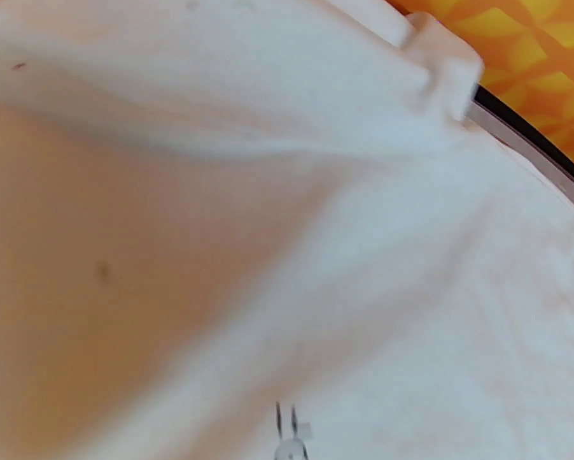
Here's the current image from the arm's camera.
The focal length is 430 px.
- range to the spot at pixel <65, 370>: 4.2 in
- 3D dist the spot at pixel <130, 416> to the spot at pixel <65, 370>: 1.0 in
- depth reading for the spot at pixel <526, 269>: 9.4 in
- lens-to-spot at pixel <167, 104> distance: 5.5 in
